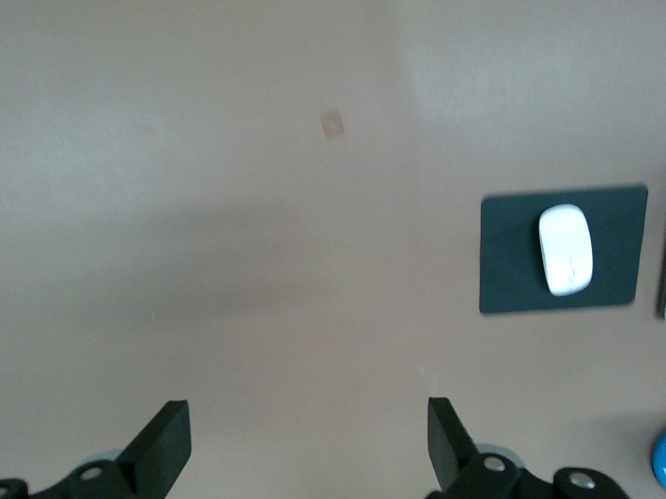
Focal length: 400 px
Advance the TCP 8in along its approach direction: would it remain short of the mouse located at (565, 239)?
yes
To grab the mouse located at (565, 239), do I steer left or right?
Right, as far as I can tell.
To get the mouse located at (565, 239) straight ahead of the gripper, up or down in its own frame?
You'd move up.
